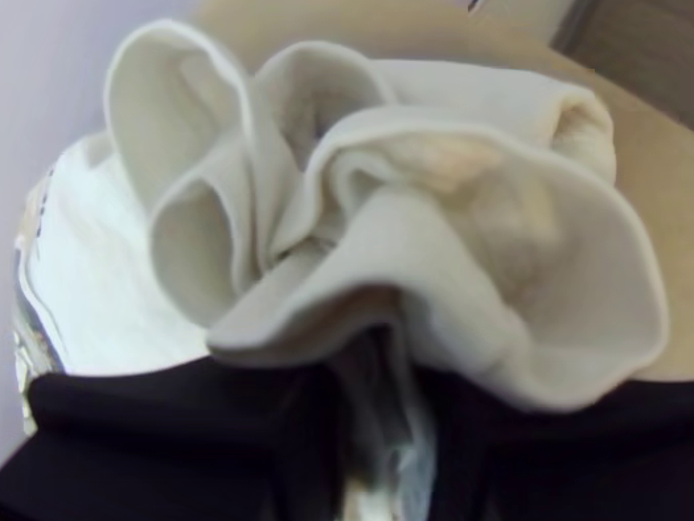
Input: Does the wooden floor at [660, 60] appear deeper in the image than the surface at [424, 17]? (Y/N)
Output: Y
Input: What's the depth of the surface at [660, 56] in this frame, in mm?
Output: 796 mm, roughly.
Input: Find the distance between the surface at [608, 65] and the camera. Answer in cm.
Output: About 86.1 cm.
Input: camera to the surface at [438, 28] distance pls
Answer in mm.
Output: 140 mm from the camera.
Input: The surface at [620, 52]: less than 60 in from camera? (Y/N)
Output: Y
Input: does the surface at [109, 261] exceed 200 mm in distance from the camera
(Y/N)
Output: N
